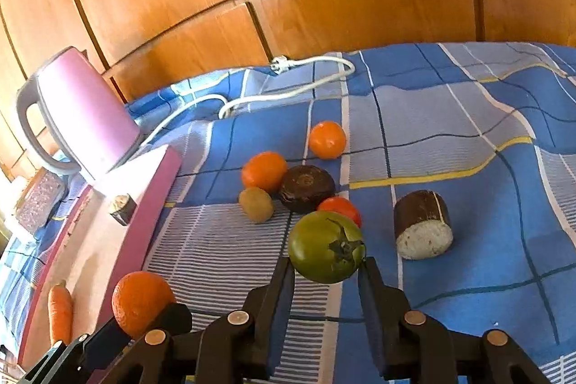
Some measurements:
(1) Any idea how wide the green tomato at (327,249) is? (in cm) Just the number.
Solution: 3.2
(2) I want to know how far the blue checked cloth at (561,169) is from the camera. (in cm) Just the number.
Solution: 17.4
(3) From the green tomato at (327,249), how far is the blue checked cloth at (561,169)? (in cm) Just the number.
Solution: 21.6
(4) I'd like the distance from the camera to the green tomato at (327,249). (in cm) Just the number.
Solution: 10.9
